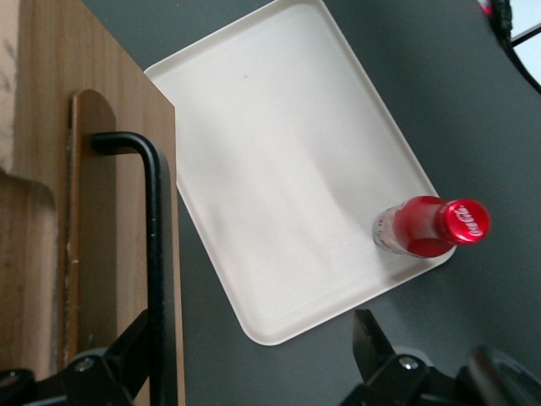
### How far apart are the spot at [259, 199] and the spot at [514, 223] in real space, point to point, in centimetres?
It comes to 30 centimetres.

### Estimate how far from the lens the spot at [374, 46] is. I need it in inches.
The camera is 16 inches from the spot at [374, 46].

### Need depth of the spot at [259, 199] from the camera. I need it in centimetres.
The spot at [259, 199] sits about 41 centimetres away.

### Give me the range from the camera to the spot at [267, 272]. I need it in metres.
It's 0.39 metres away.

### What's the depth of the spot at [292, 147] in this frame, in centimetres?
Roughly 41 centimetres from the viewpoint.

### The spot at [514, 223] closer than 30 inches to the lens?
Yes.

